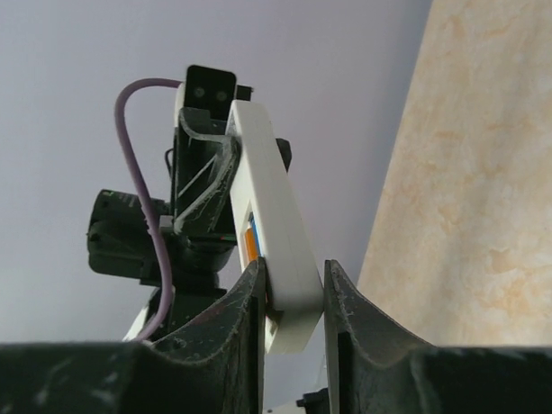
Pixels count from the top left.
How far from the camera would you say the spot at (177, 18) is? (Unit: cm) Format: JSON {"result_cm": 66.0}
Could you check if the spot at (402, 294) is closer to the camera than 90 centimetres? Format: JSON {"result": true}
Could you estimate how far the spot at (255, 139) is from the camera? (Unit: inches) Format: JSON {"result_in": 7.8}
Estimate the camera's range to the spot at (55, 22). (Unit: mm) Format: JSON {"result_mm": 634}
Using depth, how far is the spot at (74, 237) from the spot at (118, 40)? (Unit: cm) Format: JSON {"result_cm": 34.2}
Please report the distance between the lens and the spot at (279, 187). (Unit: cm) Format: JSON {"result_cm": 17.3}
